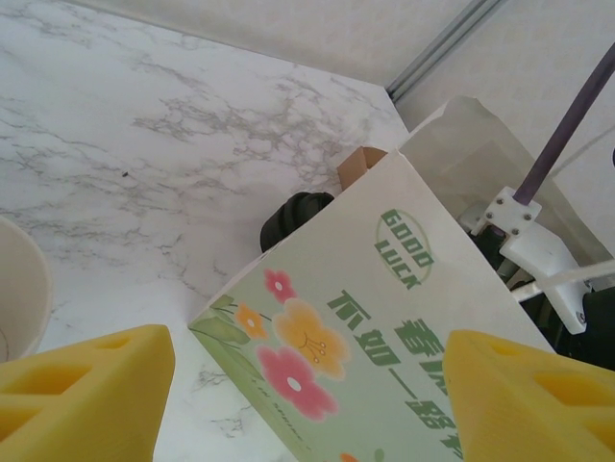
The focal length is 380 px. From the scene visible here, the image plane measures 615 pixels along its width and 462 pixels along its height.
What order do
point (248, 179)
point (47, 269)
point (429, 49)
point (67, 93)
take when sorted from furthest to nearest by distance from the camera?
point (429, 49)
point (248, 179)
point (67, 93)
point (47, 269)

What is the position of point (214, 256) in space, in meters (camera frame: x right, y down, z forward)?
(-0.092, 0.027, 0.381)

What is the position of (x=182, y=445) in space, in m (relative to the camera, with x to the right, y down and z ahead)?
(-0.095, 0.166, 0.287)

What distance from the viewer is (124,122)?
39.5 cm

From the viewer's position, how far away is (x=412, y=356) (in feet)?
0.595

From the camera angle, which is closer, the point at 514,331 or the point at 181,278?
the point at 514,331

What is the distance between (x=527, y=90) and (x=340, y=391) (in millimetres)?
679

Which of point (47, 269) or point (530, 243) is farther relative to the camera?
point (530, 243)

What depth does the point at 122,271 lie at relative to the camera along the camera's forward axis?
323 millimetres

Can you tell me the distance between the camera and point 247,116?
20.13 inches

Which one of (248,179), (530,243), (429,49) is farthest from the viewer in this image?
(429,49)

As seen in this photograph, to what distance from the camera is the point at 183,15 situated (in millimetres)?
519

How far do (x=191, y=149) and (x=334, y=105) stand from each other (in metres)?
0.317

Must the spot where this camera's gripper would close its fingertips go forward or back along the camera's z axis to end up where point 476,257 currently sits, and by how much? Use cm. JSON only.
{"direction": "forward", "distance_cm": 4.6}

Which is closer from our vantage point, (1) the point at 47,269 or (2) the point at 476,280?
(2) the point at 476,280

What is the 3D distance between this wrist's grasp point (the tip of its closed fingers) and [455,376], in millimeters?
36

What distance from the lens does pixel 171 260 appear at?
1.158 ft

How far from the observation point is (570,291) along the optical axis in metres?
0.186

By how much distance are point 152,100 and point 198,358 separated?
11.52 inches

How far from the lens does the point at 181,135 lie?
431mm

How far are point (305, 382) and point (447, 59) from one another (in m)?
0.758

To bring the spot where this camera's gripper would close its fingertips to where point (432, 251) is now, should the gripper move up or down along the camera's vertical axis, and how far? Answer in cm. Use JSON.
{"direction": "up", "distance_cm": 2.1}

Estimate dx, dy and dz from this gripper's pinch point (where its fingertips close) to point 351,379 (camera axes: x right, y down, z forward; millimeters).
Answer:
(25, 58, 125)

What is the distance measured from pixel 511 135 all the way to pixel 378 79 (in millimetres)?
661

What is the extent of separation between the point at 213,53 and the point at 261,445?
0.495 meters

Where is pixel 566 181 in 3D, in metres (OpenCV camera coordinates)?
(0.447, -0.082, 0.640)

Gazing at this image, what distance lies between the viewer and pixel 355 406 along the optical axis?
0.231 meters
